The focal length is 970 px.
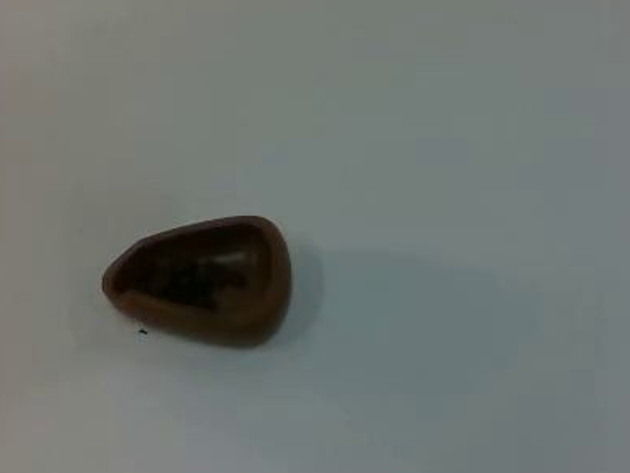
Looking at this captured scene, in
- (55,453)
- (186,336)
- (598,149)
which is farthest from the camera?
(598,149)

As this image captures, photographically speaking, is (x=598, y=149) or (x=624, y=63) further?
(x=624, y=63)

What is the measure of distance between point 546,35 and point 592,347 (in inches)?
10.10

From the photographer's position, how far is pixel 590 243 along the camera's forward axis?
1.691 feet

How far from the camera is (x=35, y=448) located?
1.469ft

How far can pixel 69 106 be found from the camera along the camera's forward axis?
2.040 feet

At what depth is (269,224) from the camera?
496mm

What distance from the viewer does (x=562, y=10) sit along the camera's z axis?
66.4cm

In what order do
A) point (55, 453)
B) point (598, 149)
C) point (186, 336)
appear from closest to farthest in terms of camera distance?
1. point (55, 453)
2. point (186, 336)
3. point (598, 149)

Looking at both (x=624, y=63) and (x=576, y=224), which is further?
(x=624, y=63)

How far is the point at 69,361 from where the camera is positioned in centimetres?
48.1

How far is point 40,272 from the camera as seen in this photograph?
1.721 ft

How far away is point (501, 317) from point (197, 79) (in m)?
0.267

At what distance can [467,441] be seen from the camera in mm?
435

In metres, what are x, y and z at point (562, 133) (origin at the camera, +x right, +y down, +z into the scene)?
(0.145, -0.061, 0.577)

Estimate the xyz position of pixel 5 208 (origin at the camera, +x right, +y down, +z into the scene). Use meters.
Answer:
(-0.175, -0.015, 0.560)

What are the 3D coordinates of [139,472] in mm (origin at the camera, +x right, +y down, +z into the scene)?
(-79, 106, 435)

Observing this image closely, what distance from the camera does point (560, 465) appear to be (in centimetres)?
42.4

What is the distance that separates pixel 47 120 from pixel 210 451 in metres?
0.268

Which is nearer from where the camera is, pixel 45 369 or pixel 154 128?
pixel 45 369

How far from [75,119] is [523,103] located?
275 millimetres

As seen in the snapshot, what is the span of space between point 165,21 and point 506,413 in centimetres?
38.0

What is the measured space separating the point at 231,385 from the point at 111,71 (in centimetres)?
27.0
